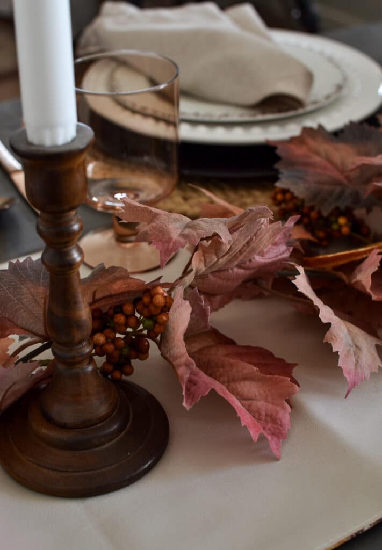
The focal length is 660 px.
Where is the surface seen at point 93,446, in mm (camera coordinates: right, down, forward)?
(-57, 101, 391)

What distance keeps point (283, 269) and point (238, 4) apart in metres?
1.78

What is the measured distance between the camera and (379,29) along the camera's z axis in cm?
116

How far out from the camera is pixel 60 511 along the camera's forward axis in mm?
365

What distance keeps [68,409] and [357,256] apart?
0.23 m

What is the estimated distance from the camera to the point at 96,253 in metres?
0.61

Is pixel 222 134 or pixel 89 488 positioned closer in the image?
pixel 89 488

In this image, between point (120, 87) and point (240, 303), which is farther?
point (120, 87)

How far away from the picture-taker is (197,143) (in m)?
0.70

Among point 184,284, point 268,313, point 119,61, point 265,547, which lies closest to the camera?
point 265,547

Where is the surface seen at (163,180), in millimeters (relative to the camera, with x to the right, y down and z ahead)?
(-25, -87, 610)

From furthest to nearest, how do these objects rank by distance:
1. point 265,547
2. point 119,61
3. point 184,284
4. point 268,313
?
point 119,61, point 268,313, point 184,284, point 265,547

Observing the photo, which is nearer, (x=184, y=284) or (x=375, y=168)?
(x=184, y=284)

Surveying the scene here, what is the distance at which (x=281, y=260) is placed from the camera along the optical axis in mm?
465

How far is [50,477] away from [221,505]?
0.10 metres

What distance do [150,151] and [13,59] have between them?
1.40 metres

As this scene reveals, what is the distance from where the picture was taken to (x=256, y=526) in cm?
36

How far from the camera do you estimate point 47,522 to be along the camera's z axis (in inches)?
14.1

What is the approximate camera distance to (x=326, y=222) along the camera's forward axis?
57cm

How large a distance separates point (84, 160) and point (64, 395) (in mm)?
148

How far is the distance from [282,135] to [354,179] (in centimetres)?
17

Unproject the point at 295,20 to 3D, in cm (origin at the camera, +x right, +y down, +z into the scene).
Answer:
(31, -77, 199)

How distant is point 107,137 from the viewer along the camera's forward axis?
0.60 meters
